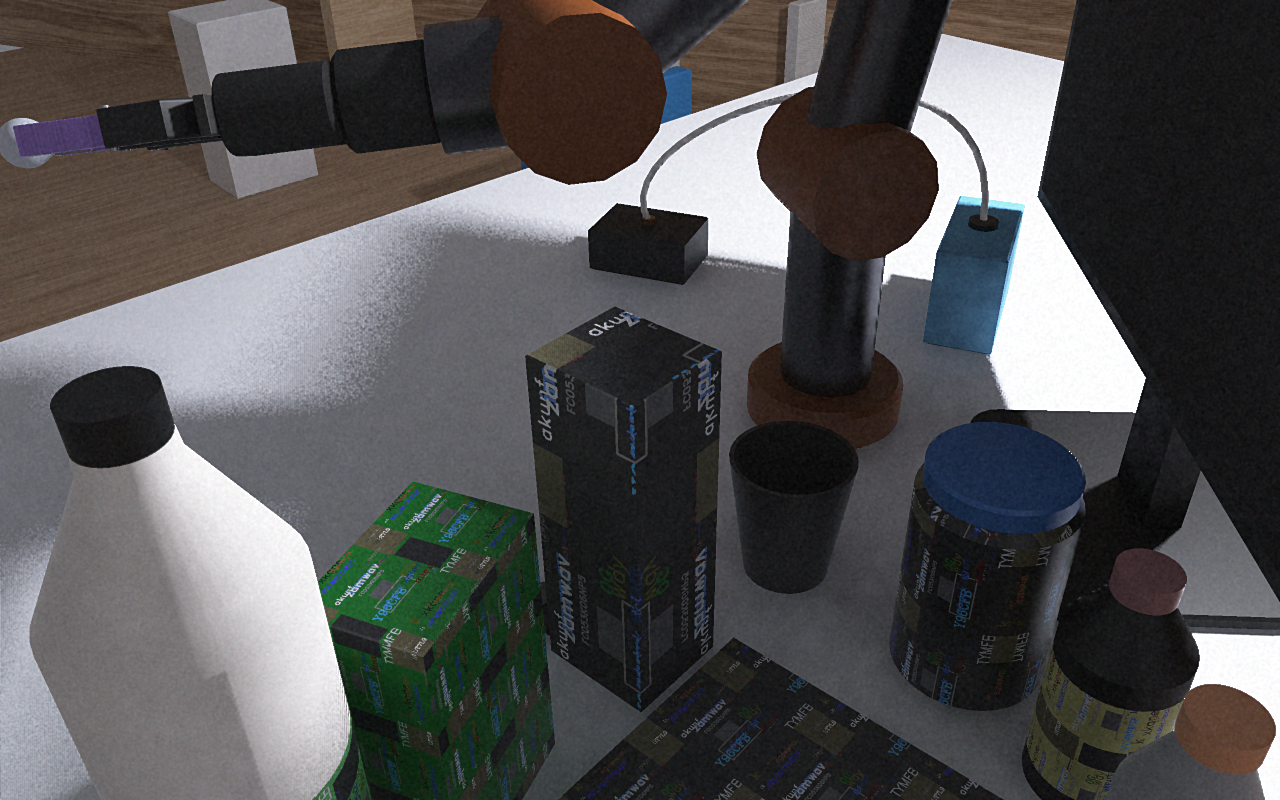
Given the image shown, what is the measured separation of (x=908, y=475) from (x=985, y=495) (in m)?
0.248

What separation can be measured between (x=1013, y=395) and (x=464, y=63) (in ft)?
1.711

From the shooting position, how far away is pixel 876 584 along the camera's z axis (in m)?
0.685

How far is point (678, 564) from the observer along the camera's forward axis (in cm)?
57.3

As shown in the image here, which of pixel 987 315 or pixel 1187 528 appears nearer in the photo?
pixel 1187 528

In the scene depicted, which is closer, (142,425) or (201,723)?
(142,425)

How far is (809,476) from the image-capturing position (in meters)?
0.696

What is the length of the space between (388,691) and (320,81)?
0.310m

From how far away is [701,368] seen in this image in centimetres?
52.0

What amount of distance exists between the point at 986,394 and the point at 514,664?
0.505 meters

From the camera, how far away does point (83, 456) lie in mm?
307

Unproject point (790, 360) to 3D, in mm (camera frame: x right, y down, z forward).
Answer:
(112, -29, 805)

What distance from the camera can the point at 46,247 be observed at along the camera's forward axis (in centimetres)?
264.1

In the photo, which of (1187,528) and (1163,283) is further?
(1187,528)

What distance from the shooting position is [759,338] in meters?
0.943

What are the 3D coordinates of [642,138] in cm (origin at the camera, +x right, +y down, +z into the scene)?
(0.1, -14.0, 57.8)

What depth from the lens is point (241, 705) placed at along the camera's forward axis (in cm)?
33.7
